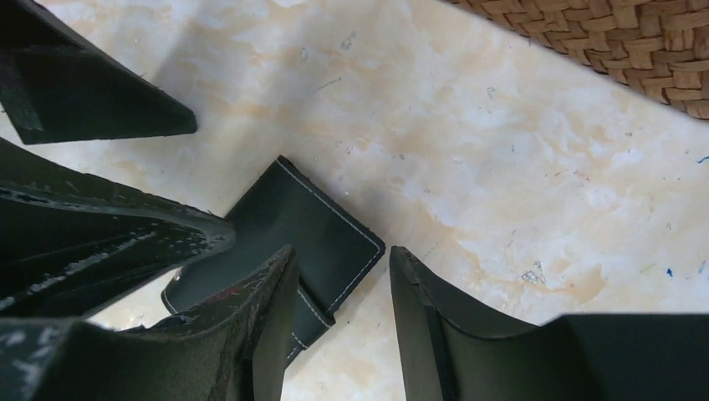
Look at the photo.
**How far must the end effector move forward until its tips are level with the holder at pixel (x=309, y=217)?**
3.2 centimetres.

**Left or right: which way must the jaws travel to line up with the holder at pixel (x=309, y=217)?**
For the holder at pixel (x=309, y=217), it's left.

